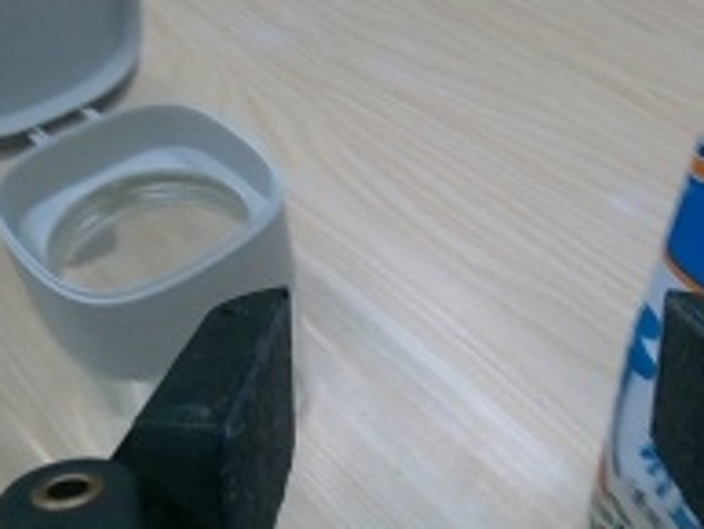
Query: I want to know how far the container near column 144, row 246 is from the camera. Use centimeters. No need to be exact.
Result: The camera is 28 centimeters from the container near column 144, row 246.
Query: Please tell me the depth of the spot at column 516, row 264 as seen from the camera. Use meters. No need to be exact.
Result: Estimated at 0.35 meters.
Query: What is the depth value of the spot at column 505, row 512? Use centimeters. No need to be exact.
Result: I'd estimate 27 centimeters.
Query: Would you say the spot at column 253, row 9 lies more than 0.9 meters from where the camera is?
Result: no
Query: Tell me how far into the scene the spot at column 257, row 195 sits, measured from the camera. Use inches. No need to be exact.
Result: Depth: 10 inches.
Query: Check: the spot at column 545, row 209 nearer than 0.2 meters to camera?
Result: no
